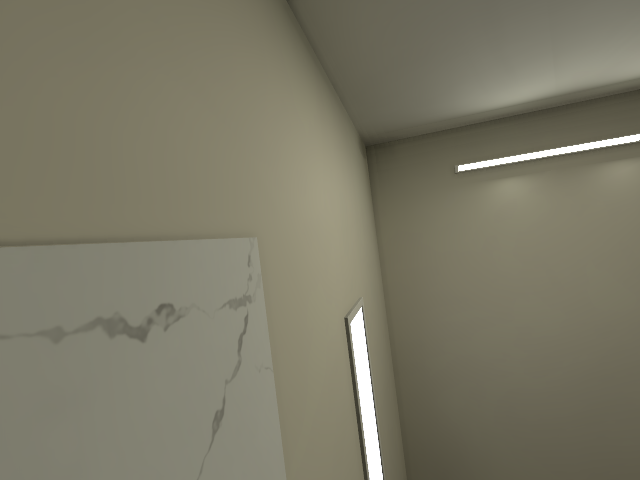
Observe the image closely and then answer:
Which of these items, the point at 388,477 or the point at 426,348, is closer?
the point at 388,477

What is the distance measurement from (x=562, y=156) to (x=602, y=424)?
1624 millimetres

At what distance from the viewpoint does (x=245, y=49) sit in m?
0.540

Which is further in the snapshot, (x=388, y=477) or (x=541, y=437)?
(x=541, y=437)

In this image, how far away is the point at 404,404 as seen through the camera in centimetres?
216.1

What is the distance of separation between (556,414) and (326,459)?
1.987 m

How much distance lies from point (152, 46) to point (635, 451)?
288.4 cm

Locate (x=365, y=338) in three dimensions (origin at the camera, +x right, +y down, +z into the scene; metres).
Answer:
(0.188, 0.408, 1.269)

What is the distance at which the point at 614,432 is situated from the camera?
71.59 inches

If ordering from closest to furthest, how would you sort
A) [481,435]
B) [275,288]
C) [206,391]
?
[206,391] → [275,288] → [481,435]

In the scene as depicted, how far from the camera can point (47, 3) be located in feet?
0.755

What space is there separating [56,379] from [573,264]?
2.375 meters

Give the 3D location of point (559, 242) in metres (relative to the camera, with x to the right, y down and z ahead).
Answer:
(1.461, 0.015, 1.871)

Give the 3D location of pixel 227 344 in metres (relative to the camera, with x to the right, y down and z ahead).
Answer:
(-0.114, 0.128, 0.376)

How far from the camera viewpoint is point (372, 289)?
1675 millimetres

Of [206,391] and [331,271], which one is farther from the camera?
[331,271]

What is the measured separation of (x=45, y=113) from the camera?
22.0 centimetres

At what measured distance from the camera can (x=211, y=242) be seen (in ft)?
1.216

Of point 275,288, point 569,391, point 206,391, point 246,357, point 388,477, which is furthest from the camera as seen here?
point 569,391

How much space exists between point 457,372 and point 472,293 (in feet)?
1.785

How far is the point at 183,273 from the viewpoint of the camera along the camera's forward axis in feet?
1.049

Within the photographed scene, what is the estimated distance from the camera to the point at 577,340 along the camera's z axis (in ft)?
6.097

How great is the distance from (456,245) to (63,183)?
211.7 centimetres
